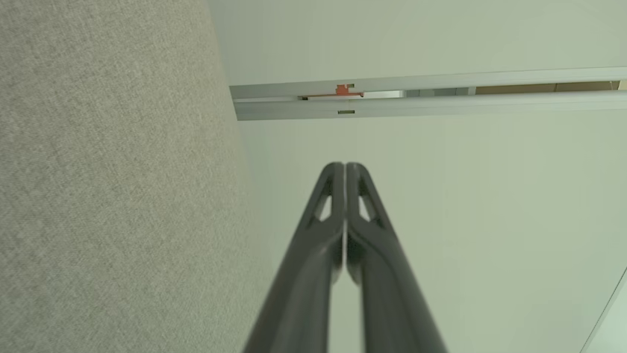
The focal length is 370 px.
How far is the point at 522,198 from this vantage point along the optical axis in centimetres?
81.9

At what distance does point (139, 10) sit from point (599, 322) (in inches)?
53.52

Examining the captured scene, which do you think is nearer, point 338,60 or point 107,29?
point 107,29

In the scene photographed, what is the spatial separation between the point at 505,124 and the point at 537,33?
182 mm

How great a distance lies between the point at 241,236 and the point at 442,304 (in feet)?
2.69

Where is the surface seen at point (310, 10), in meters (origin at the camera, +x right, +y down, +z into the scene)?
(-0.006, -0.305, 0.648)

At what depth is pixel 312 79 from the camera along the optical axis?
723 mm

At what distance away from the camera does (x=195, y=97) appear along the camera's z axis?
317 millimetres

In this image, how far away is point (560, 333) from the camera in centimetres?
107.0

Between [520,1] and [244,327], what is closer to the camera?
[244,327]

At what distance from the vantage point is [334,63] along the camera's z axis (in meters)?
0.70

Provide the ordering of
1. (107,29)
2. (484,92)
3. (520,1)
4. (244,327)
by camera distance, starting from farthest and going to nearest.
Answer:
(484,92), (520,1), (244,327), (107,29)

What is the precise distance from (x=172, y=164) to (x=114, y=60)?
8.6 centimetres

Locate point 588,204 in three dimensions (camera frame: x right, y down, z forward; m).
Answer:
(0.641, 0.065, 0.809)

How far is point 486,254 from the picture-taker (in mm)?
926

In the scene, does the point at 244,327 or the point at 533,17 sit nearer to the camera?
the point at 244,327

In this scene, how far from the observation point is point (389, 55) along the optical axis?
2.228ft

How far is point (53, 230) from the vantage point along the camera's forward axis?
0.18 meters

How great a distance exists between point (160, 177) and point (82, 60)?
0.10m

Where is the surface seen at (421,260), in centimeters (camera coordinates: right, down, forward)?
(28.5, 21.9, 95.6)

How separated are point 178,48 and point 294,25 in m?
0.42

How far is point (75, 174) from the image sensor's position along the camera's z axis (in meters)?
0.19

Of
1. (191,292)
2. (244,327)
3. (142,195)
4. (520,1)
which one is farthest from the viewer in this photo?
(520,1)
